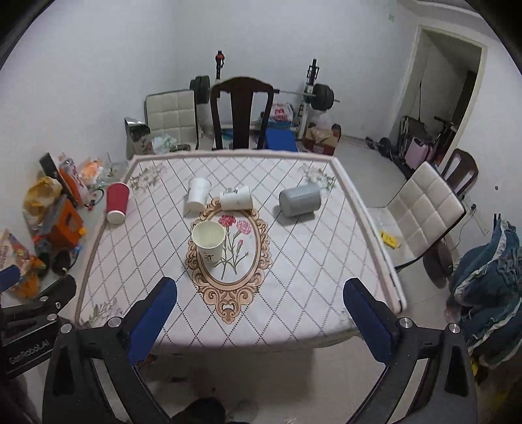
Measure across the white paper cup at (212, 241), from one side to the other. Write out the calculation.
True size: about 7.3 cm
Edge pixels: (192, 240), (224, 243)
Apparent size = sqrt((224 - 192)^2 + (243 - 240)^2) = 32 px
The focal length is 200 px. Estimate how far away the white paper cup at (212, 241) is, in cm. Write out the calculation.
Depth = focal length * true size / apparent size = 200 * 7.3 / 32 = 45.6 cm
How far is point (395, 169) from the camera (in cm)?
241.5
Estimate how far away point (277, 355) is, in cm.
93.5
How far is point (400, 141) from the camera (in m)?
2.440
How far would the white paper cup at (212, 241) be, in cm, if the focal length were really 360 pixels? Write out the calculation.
Depth = focal length * true size / apparent size = 360 * 7.3 / 32 = 82.1 cm
